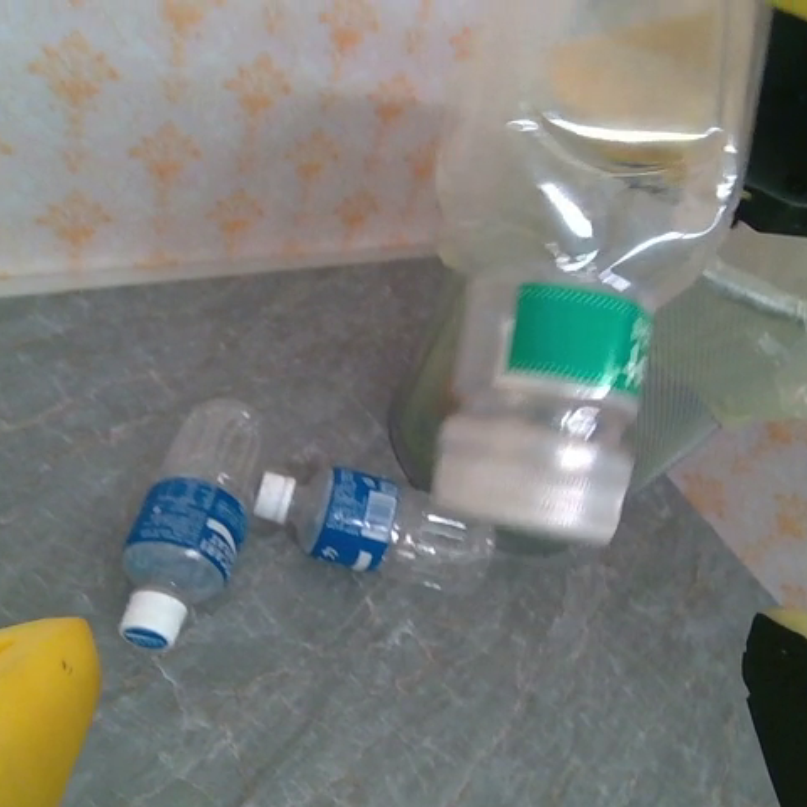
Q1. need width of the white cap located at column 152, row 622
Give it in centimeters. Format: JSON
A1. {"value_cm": 2.9}

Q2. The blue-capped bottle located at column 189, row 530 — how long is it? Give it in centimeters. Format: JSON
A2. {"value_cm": 16.4}

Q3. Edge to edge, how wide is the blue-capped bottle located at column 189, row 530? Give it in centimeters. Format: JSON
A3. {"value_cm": 6.1}

